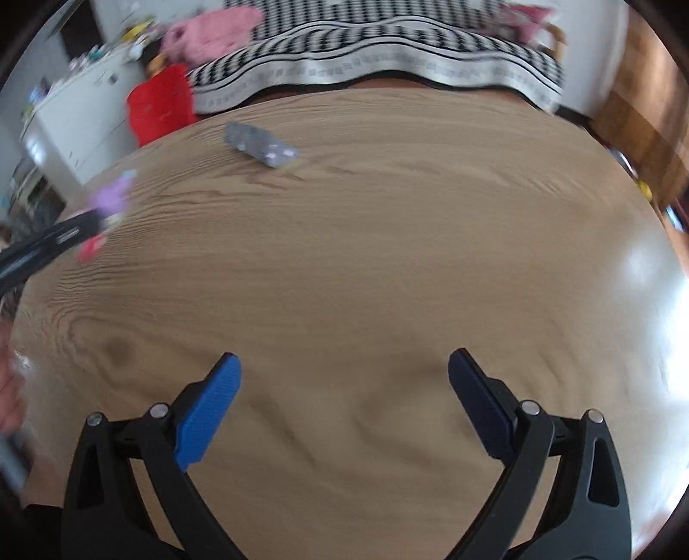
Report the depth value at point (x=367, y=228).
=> About 5.5 inches.
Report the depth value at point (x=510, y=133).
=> About 7.3 inches.
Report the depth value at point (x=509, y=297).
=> About 4.4 inches.
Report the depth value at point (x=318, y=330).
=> About 4.5 inches.
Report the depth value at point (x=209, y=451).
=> About 3.5 inches.
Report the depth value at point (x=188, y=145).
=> About 9.5 inches.
